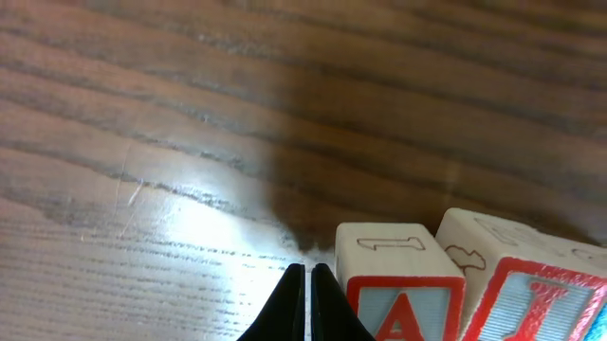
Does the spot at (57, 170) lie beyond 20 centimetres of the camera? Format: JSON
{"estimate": false}
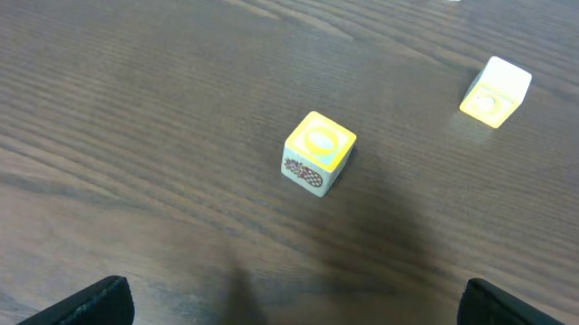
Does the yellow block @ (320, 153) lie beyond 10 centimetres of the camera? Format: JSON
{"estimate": true}
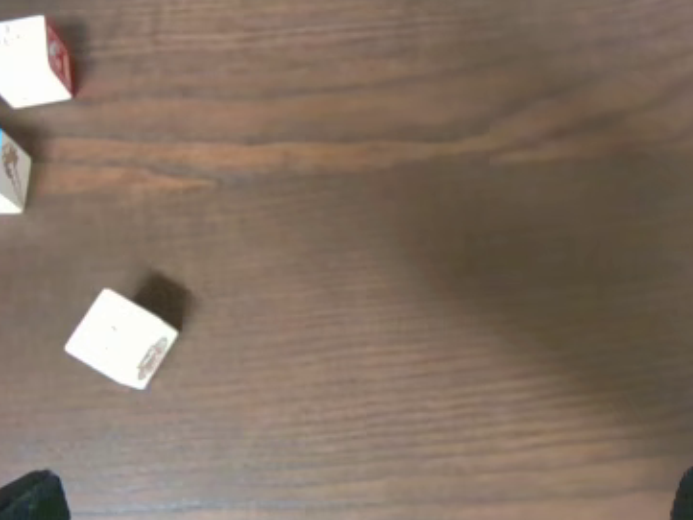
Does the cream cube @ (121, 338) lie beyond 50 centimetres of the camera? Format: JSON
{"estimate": false}
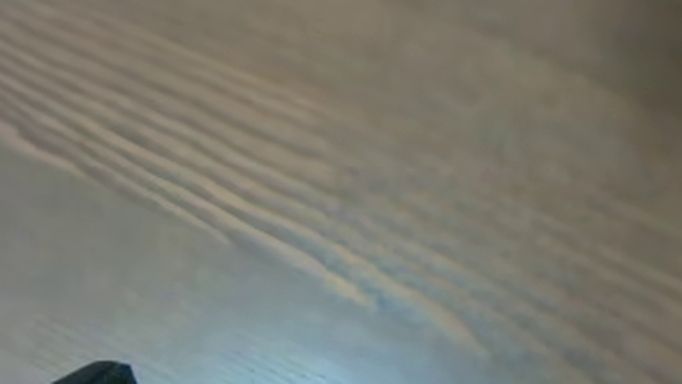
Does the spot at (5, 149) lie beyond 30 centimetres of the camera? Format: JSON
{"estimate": true}
